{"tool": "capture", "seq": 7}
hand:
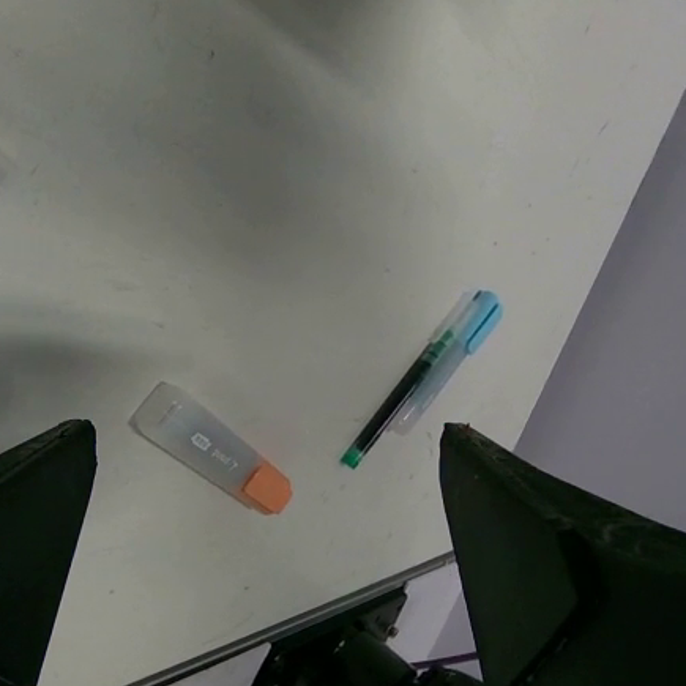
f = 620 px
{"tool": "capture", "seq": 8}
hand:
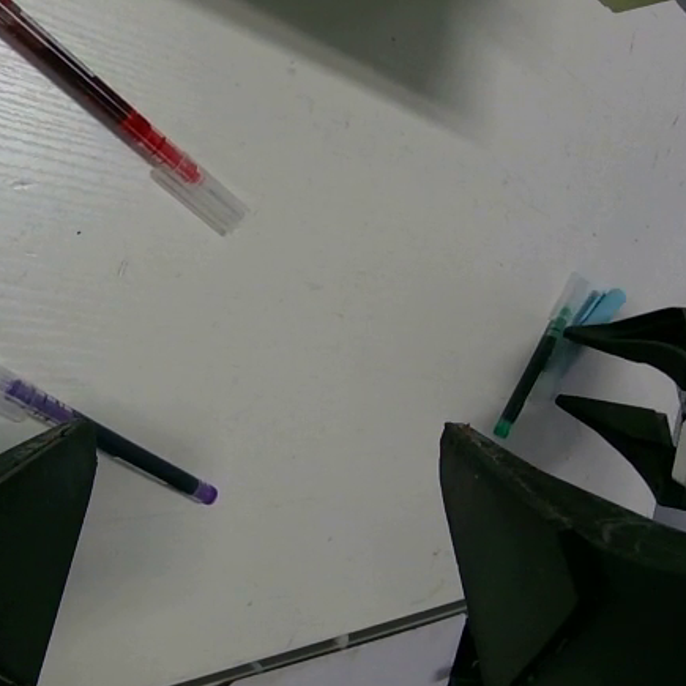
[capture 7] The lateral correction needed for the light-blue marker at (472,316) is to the right.
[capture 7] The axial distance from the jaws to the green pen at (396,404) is 15.1 centimeters.
